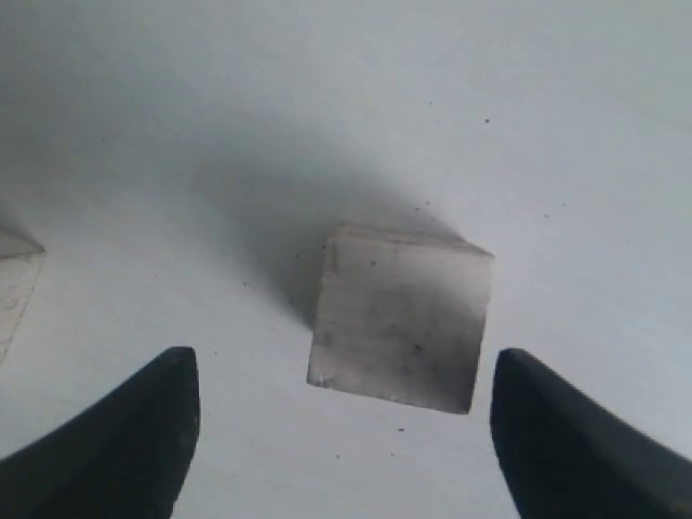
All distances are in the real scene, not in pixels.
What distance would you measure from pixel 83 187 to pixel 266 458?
0.106 metres

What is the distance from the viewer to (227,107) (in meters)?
0.166

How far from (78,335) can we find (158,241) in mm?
42

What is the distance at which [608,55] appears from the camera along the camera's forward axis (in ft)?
0.517

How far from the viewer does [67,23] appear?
6.55 inches

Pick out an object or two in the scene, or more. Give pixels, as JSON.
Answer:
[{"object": "smallest cube", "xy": [399, 318]}]

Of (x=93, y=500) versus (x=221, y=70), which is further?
(x=221, y=70)

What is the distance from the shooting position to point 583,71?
15.8 centimetres

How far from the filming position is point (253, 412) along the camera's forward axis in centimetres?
17.6

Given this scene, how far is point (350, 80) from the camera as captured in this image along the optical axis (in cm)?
16.3

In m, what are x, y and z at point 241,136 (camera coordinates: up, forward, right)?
(0.032, 0.167, -0.032)

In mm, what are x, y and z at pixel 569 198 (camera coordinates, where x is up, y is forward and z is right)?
(12, 162, 68)

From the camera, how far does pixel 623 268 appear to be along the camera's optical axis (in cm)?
16.3

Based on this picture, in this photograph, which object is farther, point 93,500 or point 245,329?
point 245,329

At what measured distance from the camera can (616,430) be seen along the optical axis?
0.275ft

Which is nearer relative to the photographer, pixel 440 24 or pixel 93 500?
pixel 93 500

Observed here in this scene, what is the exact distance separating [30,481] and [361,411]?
118 mm
